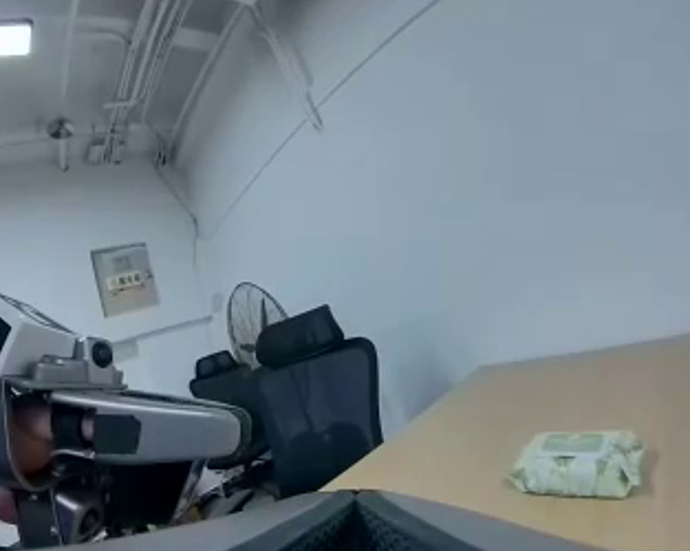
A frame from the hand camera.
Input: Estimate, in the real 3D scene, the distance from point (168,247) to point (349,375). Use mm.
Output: roughly 2452 mm
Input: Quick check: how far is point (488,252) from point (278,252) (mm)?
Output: It comes to 1333 mm.
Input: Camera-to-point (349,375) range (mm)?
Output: 1143 mm.
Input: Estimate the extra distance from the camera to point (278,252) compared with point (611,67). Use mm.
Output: About 1328 mm.
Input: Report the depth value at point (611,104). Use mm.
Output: It's about 791 mm away.
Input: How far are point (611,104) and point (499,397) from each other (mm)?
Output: About 936 mm.
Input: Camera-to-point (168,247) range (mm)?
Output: 2879 mm, roughly.
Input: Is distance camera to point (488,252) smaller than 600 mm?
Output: no
